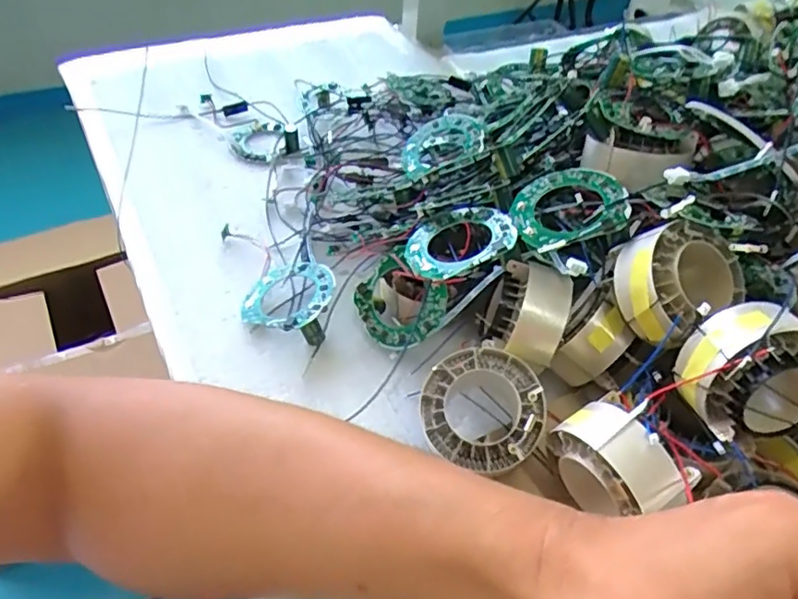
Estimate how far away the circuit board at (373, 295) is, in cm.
38.6
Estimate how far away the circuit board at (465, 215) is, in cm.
36.0
